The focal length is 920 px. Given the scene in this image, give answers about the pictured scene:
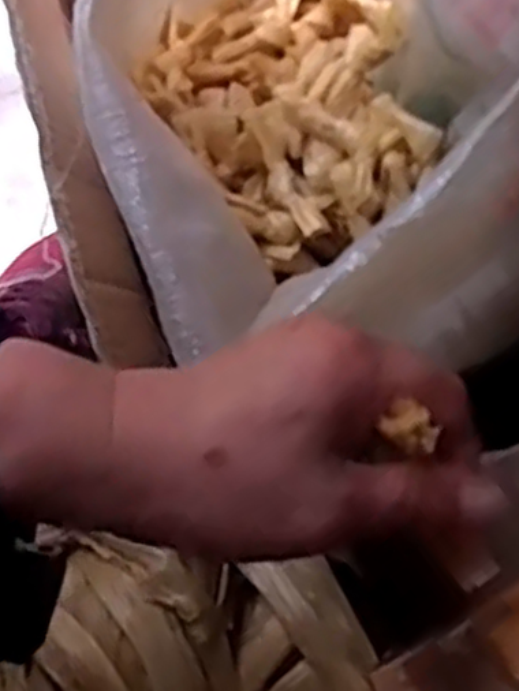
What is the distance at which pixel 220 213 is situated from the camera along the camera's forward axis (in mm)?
419

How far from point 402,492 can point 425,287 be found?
13.6cm

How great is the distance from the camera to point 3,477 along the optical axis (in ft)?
0.879

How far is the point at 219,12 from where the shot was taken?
61.4 centimetres

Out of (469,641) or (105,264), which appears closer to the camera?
(469,641)

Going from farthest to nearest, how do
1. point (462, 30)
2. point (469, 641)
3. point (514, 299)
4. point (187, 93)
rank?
point (187, 93), point (514, 299), point (462, 30), point (469, 641)

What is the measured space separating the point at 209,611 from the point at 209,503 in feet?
1.095

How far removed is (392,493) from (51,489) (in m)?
0.097

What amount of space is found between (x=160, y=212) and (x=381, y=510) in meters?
0.169

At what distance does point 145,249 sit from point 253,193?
166 mm

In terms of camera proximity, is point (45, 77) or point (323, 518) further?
point (45, 77)

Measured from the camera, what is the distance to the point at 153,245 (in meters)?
0.385

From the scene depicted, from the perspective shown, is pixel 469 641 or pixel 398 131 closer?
pixel 469 641

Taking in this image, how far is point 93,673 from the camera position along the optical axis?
564 millimetres

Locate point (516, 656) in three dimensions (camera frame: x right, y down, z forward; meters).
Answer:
(0.090, 0.107, 0.332)

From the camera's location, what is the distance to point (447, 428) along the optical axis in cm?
29.2

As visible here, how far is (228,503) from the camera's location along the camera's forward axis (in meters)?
0.268

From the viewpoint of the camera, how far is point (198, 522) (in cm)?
27.0

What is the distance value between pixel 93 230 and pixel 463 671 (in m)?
0.289

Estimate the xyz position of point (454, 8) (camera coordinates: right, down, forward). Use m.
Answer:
(0.093, -0.161, 0.422)

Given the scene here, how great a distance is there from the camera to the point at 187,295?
387mm

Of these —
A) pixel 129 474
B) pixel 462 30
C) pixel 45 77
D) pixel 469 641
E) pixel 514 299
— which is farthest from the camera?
pixel 45 77

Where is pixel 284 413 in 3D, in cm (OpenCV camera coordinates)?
(0.7, 1.9, 26.6)
